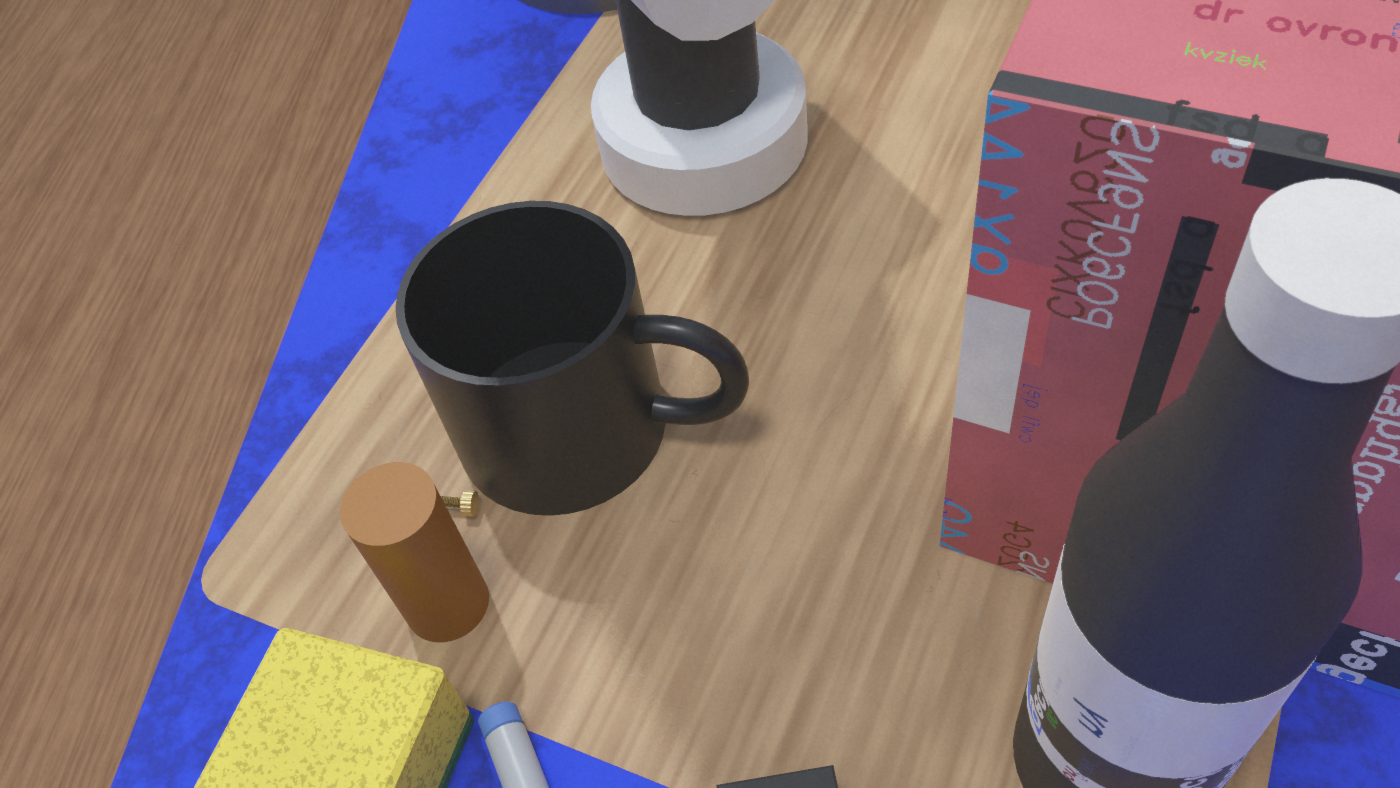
### How far from the bottle at x=1223, y=516 is the cylinder at x=415, y=550? A rough figure will do.
About 24 centimetres.

### Estimate how far from the lens the mug at x=535, y=319 is. A rough figure will do.
Around 49 centimetres.

### What distance separates point x=498, y=276 from the camera? A rough figure will do.
About 46 centimetres from the camera.

### Tell me the distance from the camera to the cylinder at x=415, y=550. A rough figure will do.
It's roughly 38 centimetres from the lens.

### In three-dimensional space, how far apart are the bolt at x=464, y=502 and the mug at x=535, y=319? A rough figure will do.
approx 8 centimetres

### Point x=1034, y=776 is how far from point x=474, y=437? A rough figure will do.
Estimated: 21 centimetres.

### I'd like to know which is nearer the camera: the bottle at x=1223, y=516 or the bolt at x=464, y=502.
It looks like the bottle is nearer.

### Is point x=474, y=437 at a shallower depth than point x=1242, y=136? (yes/no)
no

